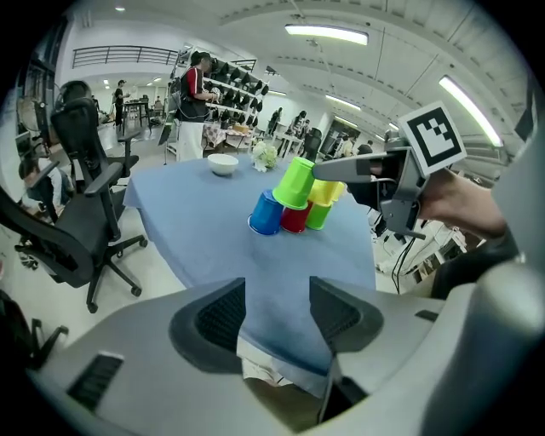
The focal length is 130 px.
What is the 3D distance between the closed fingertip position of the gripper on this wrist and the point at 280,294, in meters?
0.094

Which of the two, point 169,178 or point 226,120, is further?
point 226,120

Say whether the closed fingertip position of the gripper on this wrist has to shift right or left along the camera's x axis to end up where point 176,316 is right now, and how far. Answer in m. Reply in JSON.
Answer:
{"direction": "left", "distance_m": 0.059}

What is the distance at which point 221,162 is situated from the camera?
397 millimetres

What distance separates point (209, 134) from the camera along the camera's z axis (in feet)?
5.578

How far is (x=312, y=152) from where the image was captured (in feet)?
7.959

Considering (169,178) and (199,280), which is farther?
(169,178)

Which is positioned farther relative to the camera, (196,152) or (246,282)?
(196,152)

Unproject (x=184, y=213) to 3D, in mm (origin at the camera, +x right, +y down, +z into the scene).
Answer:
(-189, -6, 232)

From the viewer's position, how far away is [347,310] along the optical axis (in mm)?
63

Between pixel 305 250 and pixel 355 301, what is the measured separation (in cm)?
20.4

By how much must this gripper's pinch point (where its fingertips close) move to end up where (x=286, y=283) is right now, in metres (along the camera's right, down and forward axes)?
(0.009, 0.056, 0.086)

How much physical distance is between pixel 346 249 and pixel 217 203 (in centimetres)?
34.8

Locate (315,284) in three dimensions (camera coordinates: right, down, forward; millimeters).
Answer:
(34, 59, 100)

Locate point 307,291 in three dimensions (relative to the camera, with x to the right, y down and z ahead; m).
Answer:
(0.053, 0.126, 0.193)

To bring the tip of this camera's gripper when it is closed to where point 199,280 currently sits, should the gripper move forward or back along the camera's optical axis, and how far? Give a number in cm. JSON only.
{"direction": "forward", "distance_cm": 4.4}

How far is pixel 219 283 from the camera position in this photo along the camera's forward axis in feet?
0.297

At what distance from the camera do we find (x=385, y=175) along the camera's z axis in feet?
0.422

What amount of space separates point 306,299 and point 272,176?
1.507 feet

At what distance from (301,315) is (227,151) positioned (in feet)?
9.482

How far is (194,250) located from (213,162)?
281 millimetres

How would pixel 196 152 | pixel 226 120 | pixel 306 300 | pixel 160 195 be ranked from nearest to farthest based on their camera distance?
pixel 306 300 < pixel 160 195 < pixel 196 152 < pixel 226 120

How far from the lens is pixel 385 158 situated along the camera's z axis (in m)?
0.118

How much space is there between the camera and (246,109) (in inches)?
94.93

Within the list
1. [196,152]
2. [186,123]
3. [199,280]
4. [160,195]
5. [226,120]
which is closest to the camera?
[199,280]

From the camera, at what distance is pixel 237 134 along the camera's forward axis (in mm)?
1841

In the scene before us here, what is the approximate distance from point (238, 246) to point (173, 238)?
4.56 inches
